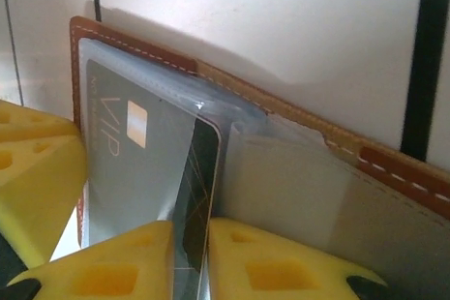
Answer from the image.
Query: Going by the picture, should the grey card located at (130,142) be shifted right or left to make it more off-centre?
Result: Left.
Query: Which side of the dark credit card located at (202,171), right or left in the image, would need padding to protect it from a sideways knock against the grey card located at (130,142)?
Result: Left.
